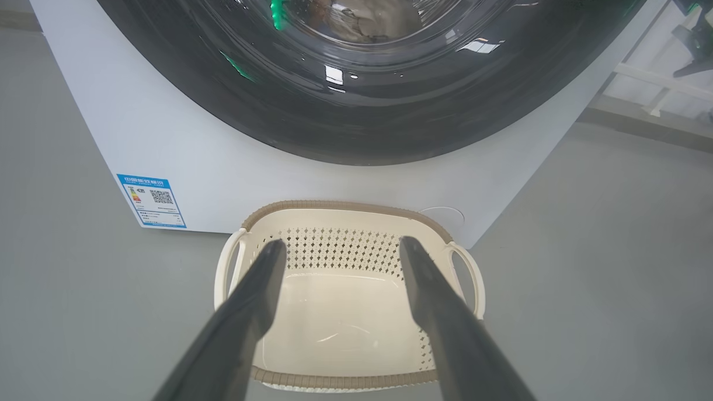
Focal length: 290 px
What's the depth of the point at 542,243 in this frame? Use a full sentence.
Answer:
Relative to the camera, the point at 542,243 sits at a depth of 60.1 cm.
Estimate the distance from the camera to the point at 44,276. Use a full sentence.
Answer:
The point at 44,276 has a depth from the camera of 36.8 cm.
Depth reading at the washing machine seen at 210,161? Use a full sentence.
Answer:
Along the camera's viewing axis, the washing machine seen at 210,161 is 35.1 cm out.
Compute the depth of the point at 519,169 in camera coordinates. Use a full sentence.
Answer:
The depth of the point at 519,169 is 39.6 cm.
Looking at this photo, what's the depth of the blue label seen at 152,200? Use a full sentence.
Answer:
The distance between the lens and the blue label seen at 152,200 is 39.4 cm.
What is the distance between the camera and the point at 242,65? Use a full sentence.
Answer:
The point at 242,65 is at a depth of 25.0 cm.
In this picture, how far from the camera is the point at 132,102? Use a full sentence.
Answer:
From where the picture was taken, the point at 132,102 is about 28.7 cm away.
